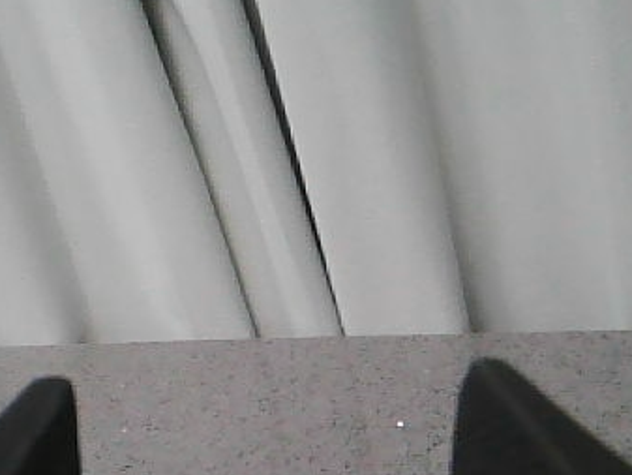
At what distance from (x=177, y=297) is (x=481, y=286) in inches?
9.53

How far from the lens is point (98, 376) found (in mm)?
732

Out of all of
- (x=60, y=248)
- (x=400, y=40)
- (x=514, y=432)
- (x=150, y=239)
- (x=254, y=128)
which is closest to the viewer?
(x=514, y=432)

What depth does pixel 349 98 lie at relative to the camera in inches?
24.18

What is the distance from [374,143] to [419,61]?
0.206ft

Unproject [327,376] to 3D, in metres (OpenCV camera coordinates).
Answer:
(0.008, 0.097, 0.651)

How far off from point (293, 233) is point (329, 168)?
0.208 feet

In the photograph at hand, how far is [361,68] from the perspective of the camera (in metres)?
0.605

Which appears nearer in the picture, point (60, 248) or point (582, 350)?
point (582, 350)

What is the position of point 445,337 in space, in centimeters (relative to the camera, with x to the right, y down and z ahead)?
(9.2, 7.0, 66.6)

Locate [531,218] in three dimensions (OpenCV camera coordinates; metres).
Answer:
(0.145, -0.013, 0.630)

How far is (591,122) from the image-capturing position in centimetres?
57.6

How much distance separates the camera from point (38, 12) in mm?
675

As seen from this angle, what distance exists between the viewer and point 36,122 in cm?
74.2

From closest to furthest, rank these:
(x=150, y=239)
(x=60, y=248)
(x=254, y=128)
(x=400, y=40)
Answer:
(x=400, y=40) → (x=254, y=128) → (x=150, y=239) → (x=60, y=248)

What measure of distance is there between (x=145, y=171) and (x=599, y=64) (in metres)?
0.336

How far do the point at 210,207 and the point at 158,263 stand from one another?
6.7 cm

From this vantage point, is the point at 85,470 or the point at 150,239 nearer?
the point at 85,470

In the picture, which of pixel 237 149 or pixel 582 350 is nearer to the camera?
pixel 582 350

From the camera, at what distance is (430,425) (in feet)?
1.880

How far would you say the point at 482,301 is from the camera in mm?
674

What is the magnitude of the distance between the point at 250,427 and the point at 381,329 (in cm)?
13.1

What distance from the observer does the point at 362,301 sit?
2.241 ft
